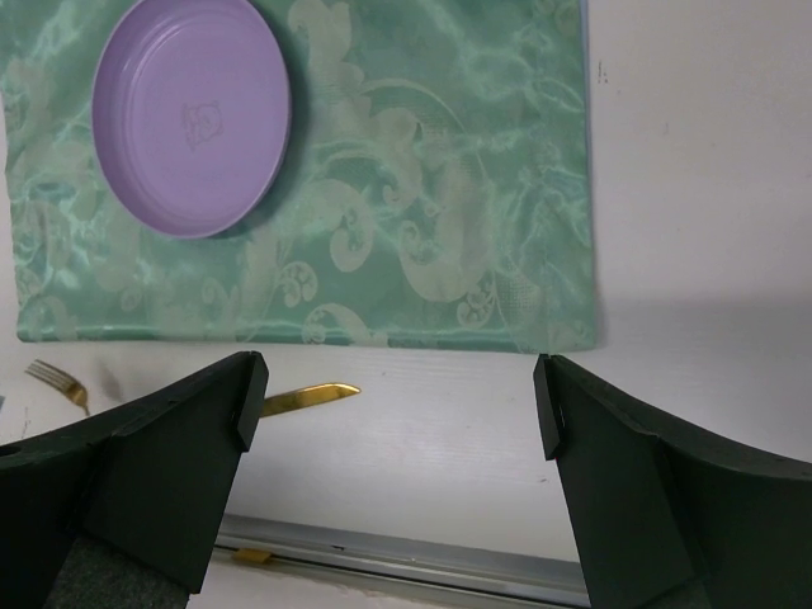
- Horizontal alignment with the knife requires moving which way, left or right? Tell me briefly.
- The answer is left.
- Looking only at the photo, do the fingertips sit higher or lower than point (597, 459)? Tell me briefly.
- The fingertips are higher in the photo.
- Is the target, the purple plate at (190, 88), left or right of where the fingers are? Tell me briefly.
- Left, that's it.
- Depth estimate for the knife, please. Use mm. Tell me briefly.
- The depth is 409mm.
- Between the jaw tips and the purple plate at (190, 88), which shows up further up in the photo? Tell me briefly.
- In the photo, the purple plate at (190, 88) appears further up.
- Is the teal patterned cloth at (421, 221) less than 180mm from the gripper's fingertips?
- no
